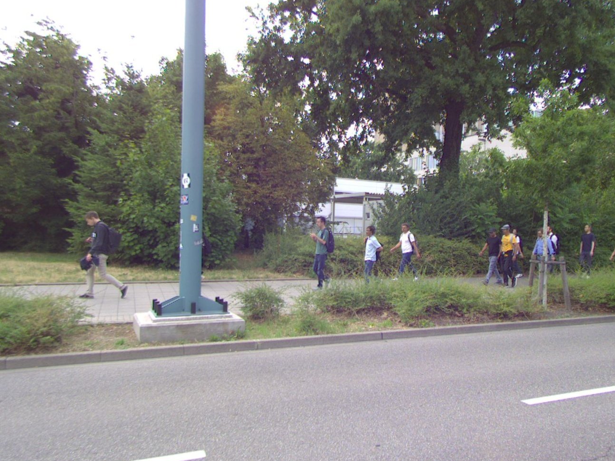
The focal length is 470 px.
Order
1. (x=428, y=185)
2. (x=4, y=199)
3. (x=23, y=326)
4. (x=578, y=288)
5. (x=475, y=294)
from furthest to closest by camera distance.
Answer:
(x=4, y=199)
(x=428, y=185)
(x=578, y=288)
(x=475, y=294)
(x=23, y=326)

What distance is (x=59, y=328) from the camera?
238 inches

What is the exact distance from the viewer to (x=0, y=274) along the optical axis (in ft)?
41.2

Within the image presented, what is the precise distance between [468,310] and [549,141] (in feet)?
11.5

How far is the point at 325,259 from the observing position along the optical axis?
1171 cm

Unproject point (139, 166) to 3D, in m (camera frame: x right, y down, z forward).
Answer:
(-5.00, -1.83, 14.32)

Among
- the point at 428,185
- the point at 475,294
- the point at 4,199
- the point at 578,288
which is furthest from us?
the point at 4,199

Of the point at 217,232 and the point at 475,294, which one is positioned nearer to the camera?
the point at 475,294

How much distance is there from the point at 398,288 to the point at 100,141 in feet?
38.5

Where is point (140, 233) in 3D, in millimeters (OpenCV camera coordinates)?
(-5946, 114, 17048)

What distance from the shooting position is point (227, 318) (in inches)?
278

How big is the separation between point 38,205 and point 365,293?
19121mm

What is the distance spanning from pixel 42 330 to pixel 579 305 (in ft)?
32.0

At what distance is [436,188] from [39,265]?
13668 mm

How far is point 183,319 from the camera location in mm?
6821

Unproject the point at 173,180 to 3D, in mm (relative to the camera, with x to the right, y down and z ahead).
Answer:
(-4273, -1542, 15298)

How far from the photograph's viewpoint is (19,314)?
229 inches

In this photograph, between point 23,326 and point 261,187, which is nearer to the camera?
point 23,326

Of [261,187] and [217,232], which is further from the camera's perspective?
[261,187]

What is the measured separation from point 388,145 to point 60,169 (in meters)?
16.5

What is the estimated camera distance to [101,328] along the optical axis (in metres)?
7.43

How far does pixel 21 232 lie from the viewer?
871 inches

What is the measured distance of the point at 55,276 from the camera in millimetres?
12456
